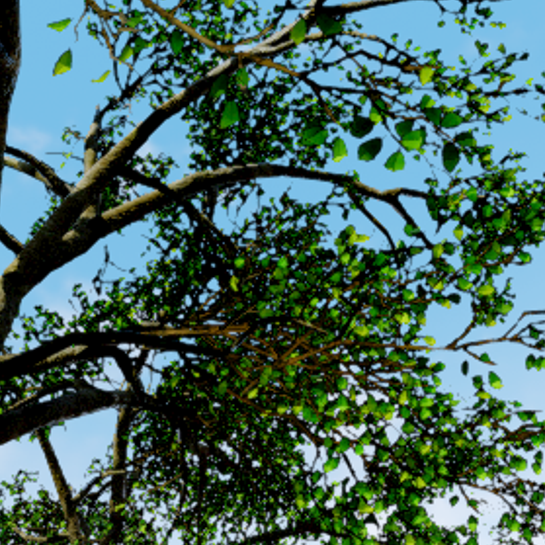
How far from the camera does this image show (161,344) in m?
5.71

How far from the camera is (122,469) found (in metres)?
15.0

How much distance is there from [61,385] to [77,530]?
287 inches

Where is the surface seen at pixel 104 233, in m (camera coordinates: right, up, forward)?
(-2.37, 0.54, 9.11)

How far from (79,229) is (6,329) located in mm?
2177

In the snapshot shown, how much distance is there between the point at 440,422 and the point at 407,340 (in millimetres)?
1079

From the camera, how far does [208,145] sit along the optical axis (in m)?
12.2

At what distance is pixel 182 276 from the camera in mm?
13090

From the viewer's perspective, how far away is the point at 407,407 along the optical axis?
557 centimetres

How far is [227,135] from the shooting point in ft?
40.0

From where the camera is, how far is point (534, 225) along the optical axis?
16.1ft

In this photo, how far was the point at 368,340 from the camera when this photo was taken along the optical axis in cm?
608

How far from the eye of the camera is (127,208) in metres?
9.35

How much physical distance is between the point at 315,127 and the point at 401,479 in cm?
471

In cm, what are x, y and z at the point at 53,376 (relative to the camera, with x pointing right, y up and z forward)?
(-538, -261, 1580)

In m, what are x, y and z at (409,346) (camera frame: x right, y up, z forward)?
(1.23, -0.67, 5.49)
